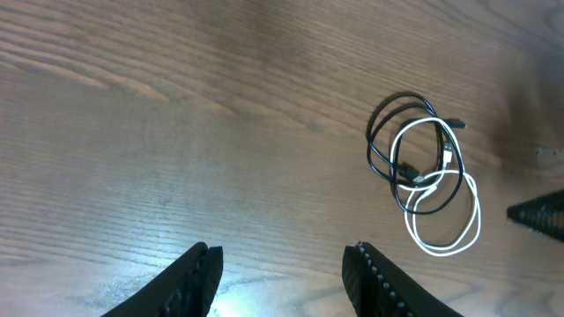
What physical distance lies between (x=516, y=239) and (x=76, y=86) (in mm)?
634

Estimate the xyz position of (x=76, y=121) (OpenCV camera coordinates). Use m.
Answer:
(-0.213, -0.039, 0.289)

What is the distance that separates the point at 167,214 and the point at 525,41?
1.913 feet

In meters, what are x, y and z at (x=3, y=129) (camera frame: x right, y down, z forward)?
(-0.271, -0.029, 0.273)

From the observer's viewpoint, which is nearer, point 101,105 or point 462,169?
point 101,105

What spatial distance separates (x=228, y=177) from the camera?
33.0 centimetres

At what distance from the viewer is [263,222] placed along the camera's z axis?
0.341 metres

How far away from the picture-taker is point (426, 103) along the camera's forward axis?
0.398 m

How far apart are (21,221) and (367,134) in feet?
1.285

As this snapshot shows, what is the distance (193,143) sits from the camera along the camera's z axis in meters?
0.319

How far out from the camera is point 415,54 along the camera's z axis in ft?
1.296

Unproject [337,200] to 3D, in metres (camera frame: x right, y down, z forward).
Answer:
(0.068, 0.053, 0.366)

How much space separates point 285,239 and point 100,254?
0.201m

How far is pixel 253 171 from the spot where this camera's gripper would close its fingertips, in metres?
0.245

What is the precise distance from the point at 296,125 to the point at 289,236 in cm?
13.6

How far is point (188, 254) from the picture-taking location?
0.270 feet

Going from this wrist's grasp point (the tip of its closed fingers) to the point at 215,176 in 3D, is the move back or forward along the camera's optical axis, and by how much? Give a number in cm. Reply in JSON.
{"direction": "forward", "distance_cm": 23.1}

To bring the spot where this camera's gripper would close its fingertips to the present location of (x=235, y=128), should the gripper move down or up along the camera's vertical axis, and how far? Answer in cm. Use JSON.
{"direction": "up", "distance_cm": 6.9}

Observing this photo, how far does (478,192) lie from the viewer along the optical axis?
1.399 feet

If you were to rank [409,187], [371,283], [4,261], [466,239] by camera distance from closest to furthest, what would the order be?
[371,283], [4,261], [409,187], [466,239]

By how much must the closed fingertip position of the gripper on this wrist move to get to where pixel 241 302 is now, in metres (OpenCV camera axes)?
(-0.049, 0.135, 0.240)

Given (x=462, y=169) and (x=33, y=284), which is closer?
(x=33, y=284)

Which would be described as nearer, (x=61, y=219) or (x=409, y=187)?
(x=61, y=219)

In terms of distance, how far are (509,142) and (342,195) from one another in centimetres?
29.6

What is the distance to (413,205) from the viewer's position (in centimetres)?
39.6

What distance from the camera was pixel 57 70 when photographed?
0.934 ft

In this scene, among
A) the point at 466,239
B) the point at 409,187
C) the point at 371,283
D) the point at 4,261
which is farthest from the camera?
the point at 466,239
